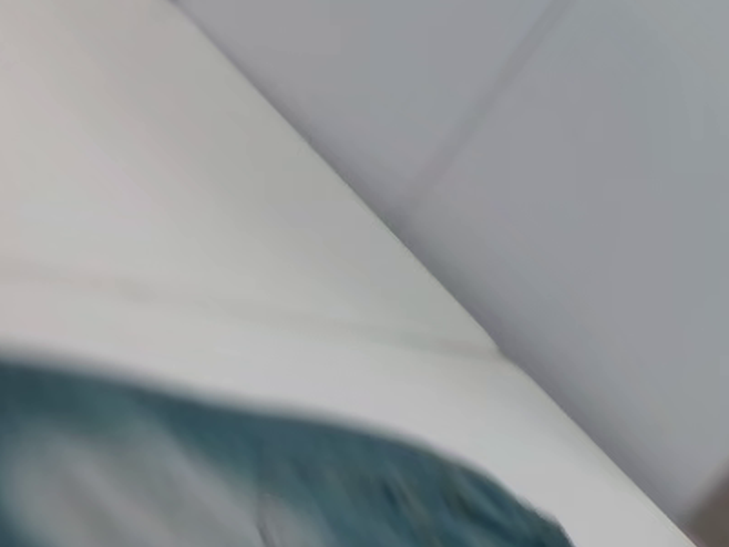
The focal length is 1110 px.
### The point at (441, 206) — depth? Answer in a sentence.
The point at (441, 206) lies at roughly 110.9 centimeters from the camera.

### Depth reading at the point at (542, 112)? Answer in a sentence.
From the viewpoint of this photo, the point at (542, 112) is 106.7 centimeters away.

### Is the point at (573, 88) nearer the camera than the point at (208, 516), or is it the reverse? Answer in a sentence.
Between the point at (573, 88) and the point at (208, 516), the one more in the foreground is the point at (208, 516).

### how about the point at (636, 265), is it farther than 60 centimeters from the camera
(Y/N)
Y

